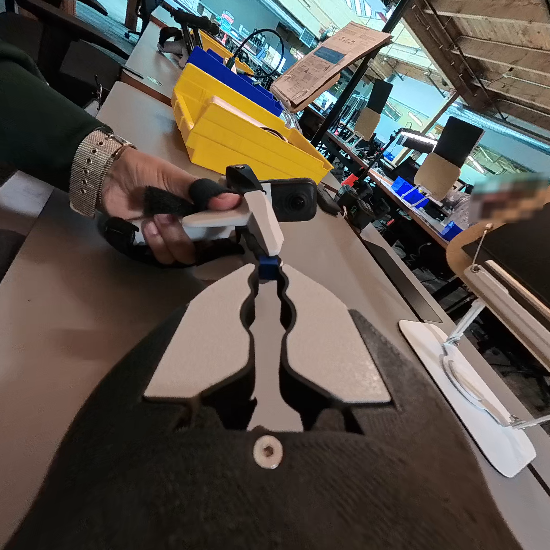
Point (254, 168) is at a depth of 47.2 cm.
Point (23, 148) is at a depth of 19.8 cm.
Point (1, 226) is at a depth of 60.4 cm.
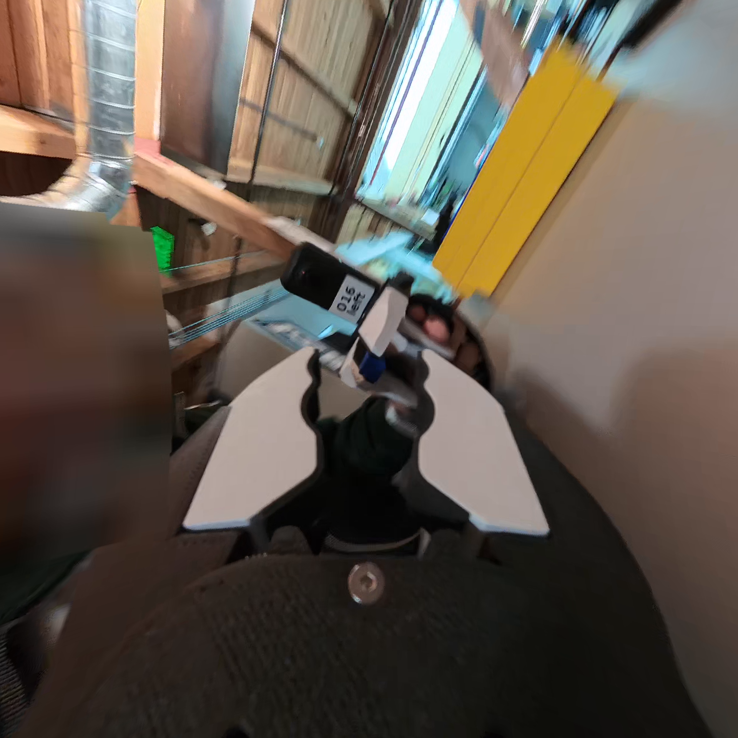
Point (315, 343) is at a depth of 107.7 cm.
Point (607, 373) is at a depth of 15.3 cm.
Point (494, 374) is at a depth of 29.4 cm.
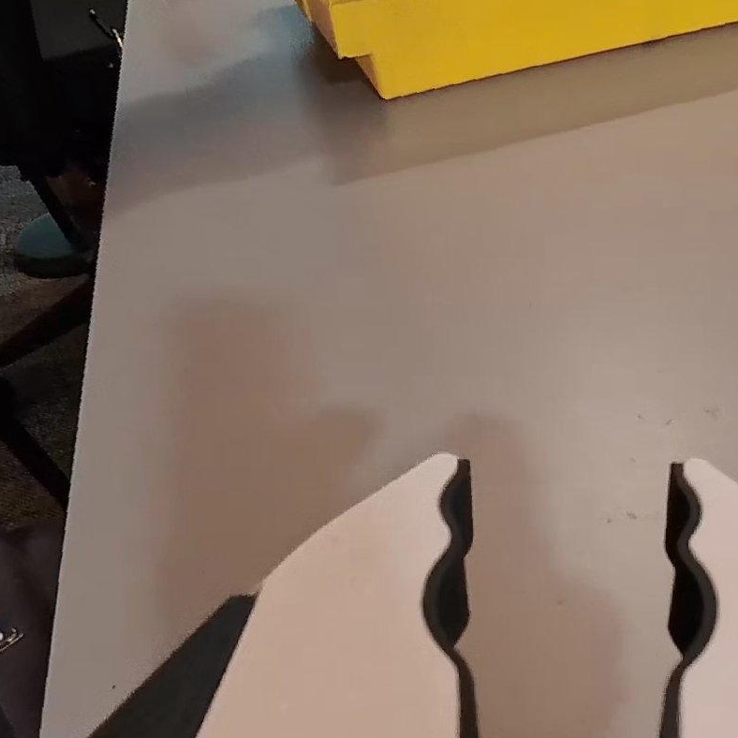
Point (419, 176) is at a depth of 38.7 cm.
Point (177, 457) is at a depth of 27.0 cm.
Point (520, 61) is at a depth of 45.2 cm.
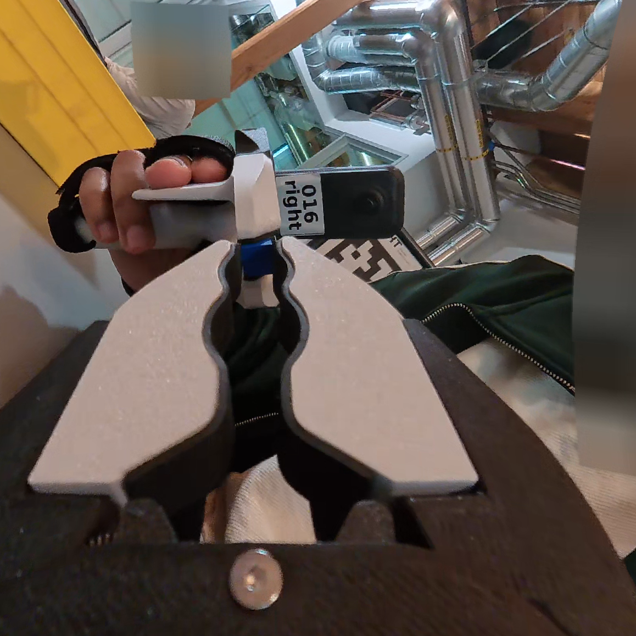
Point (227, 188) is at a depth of 16.0 cm.
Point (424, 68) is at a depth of 273.9 cm.
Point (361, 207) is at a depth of 27.3 cm.
